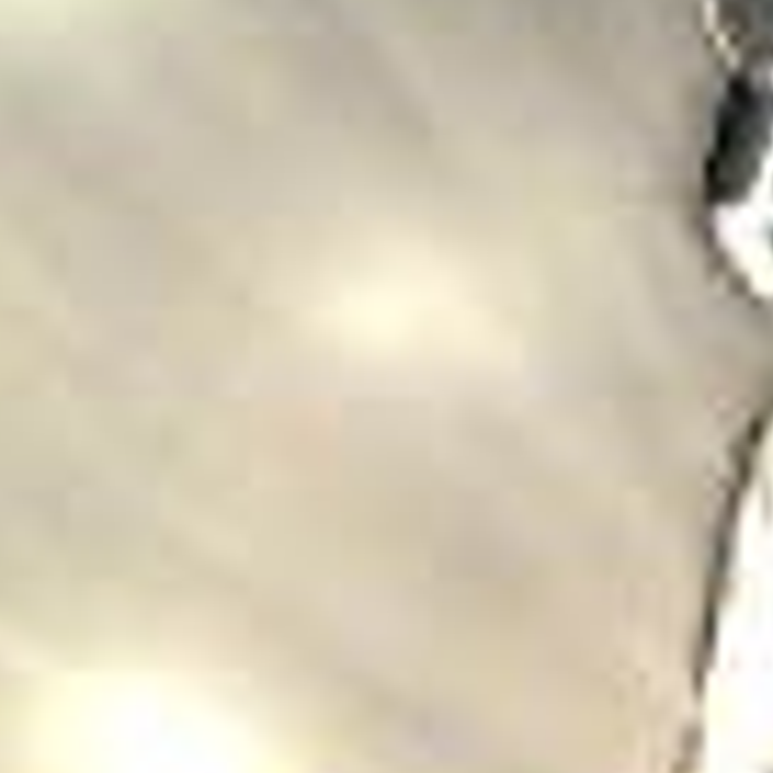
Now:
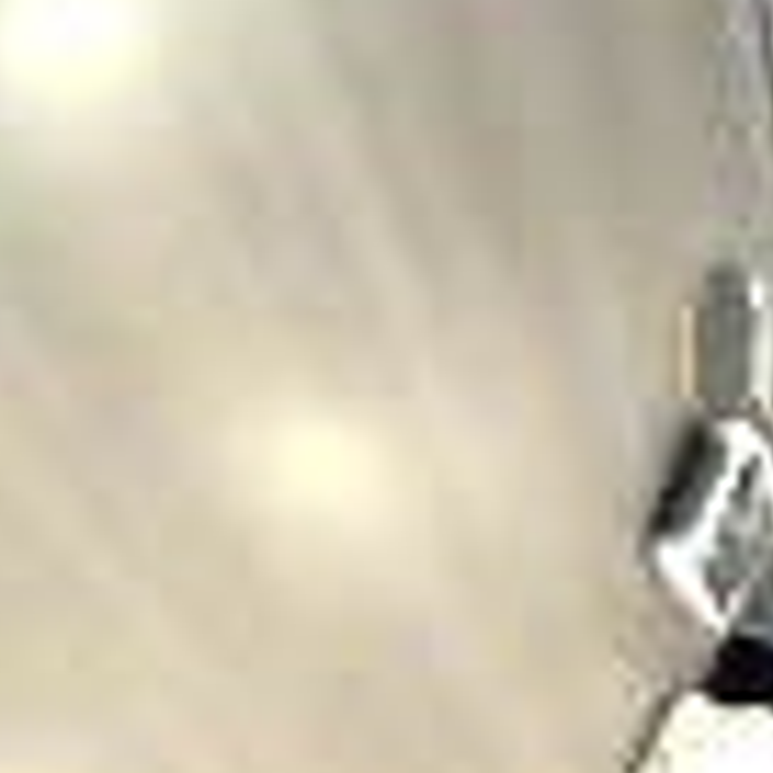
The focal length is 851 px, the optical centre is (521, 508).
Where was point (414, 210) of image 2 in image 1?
out of view
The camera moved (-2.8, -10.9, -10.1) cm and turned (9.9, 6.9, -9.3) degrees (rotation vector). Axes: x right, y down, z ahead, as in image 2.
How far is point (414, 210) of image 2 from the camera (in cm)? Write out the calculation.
Match in image 1: out of view, so can't triangulate
Depth by eye ≈ 41.9 cm
